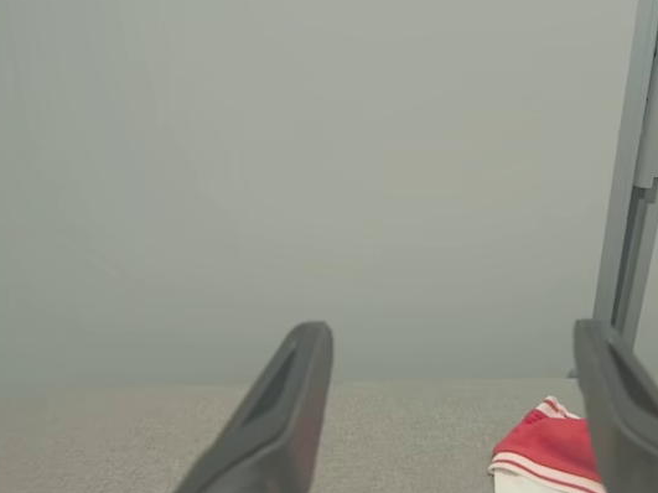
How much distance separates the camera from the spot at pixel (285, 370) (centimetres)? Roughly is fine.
I'd estimate 9 centimetres.
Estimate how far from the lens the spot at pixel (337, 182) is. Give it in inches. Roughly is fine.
28 inches, roughly.
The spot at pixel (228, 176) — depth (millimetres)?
The depth is 720 millimetres.
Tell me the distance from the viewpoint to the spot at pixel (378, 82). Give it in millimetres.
The depth is 689 millimetres.
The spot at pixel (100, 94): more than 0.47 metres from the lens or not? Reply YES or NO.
YES
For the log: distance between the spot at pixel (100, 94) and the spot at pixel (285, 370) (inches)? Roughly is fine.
Looks like 26 inches.
